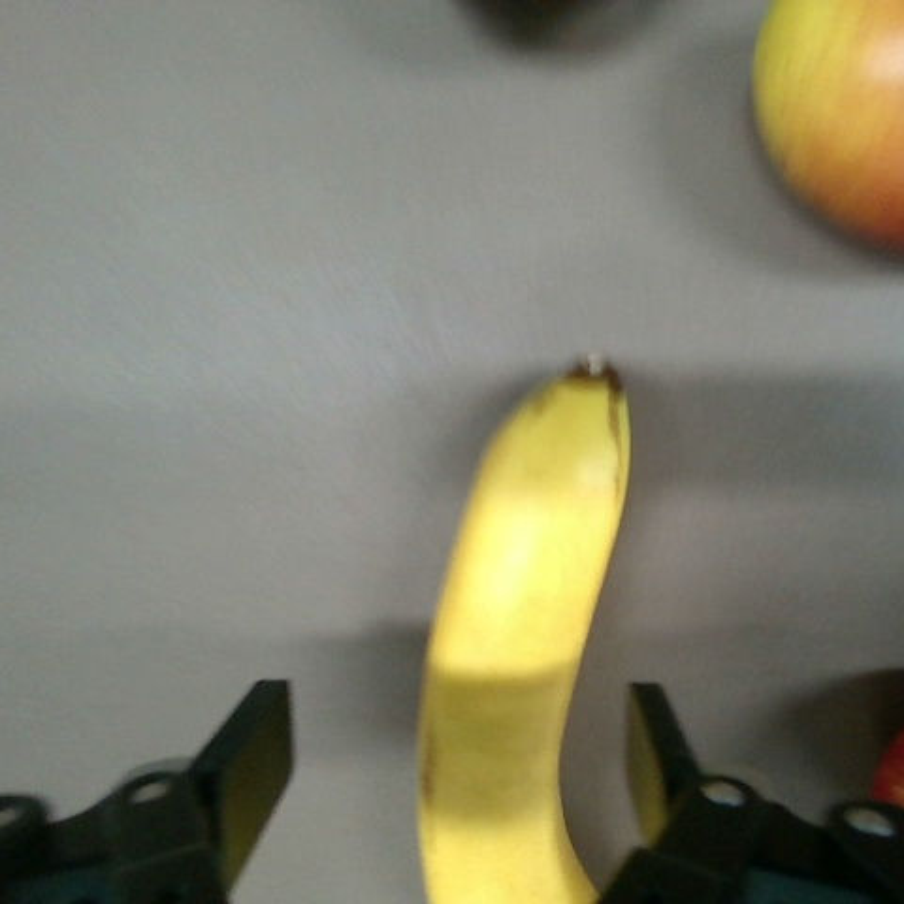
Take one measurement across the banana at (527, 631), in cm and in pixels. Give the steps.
Actual size ≈ 3.7 cm
Edges: (436, 624), (586, 636)
Size in the image = √((586 - 436)² + (636 - 624)²) = 150 px
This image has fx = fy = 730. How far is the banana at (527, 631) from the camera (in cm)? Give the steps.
Depth = focal length × actual size / size in the image = 730 × 3.7 / 150 = 18.0 cm
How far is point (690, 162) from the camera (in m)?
0.186
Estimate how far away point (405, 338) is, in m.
0.198
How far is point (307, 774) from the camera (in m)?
0.213
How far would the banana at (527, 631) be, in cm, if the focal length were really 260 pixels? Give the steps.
Depth = focal length × actual size / size in the image = 260 × 3.7 / 150 = 6.4 cm
